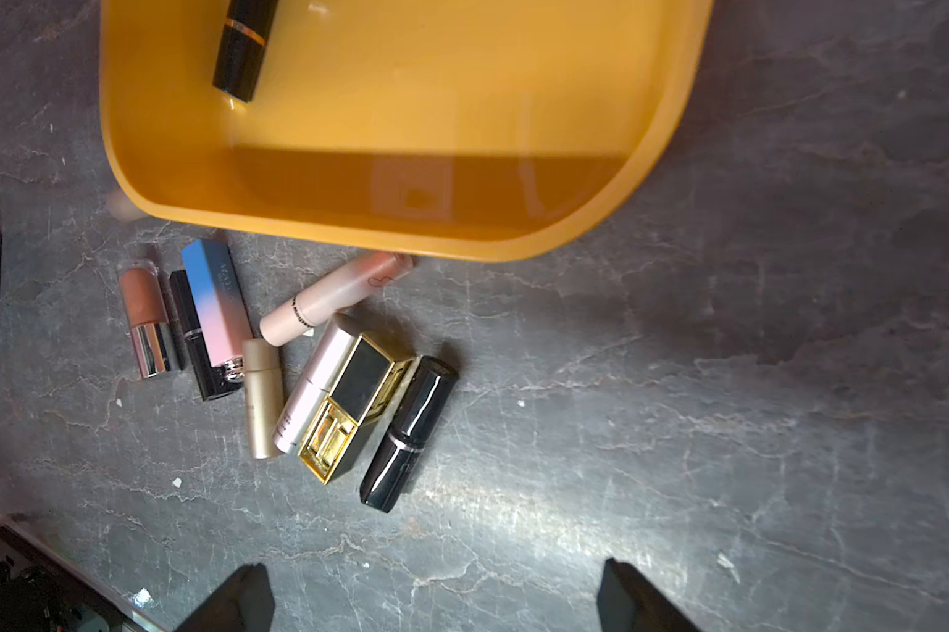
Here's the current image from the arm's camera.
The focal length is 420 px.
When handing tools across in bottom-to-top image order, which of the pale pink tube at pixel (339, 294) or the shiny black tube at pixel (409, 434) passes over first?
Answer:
the shiny black tube
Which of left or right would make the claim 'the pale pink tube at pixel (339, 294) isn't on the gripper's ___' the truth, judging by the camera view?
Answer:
right
